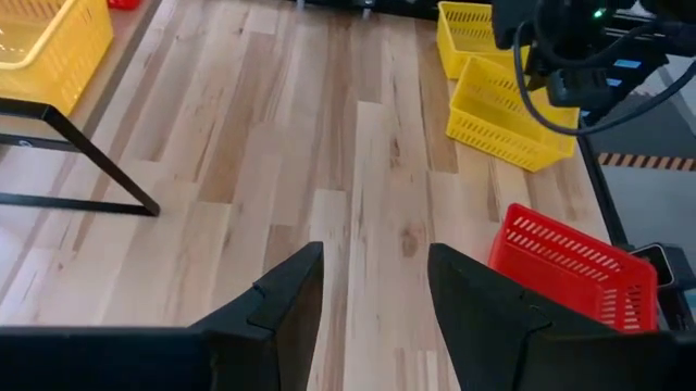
- If this photo were cropped to just its left half, would most of the yellow basket at pixel (57, 36) survive the crop?
= yes
- A hand reaching in from which edge of the photo is more likely to knock the yellow basket at pixel (57, 36), right or left?
= left
